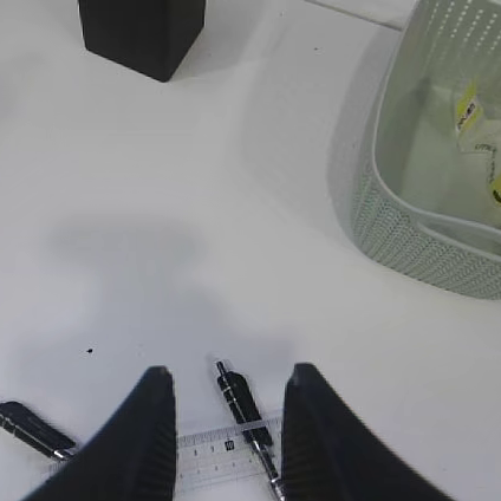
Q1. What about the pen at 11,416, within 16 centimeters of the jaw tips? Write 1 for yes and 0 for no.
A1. 0

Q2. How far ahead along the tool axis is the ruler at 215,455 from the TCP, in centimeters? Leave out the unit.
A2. 16

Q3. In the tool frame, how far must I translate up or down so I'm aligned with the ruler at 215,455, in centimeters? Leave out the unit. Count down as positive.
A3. 17

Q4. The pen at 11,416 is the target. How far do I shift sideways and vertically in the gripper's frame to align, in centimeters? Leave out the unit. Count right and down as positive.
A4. (-12, 14)

